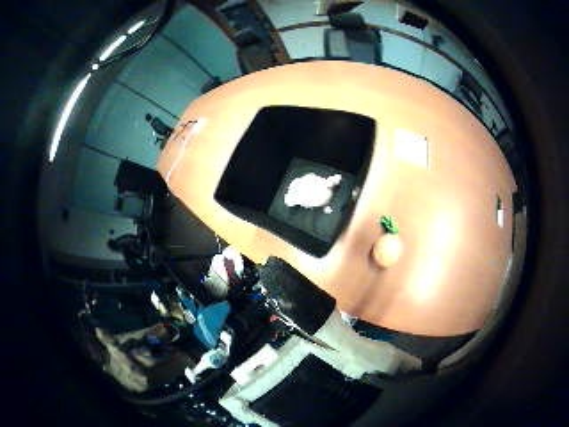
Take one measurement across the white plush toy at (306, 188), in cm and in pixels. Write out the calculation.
Physical span ≈ 14.8 cm
Edge pixels: (288, 185), (332, 193)
Span in pixels = √((332 - 288)² + (193 - 185)²) = 45 px
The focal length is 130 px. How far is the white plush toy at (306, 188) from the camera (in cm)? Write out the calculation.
Depth = focal length × physical span / span in pixels = 130 × 14.8 / 45 = 42.8 cm
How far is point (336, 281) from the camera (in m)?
0.410
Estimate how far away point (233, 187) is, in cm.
34.5
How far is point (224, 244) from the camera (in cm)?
163.3
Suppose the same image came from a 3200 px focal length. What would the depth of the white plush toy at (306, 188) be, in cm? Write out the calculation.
Depth = focal length × physical span / span in pixels = 3200 × 14.8 / 45 = 1052.4 cm
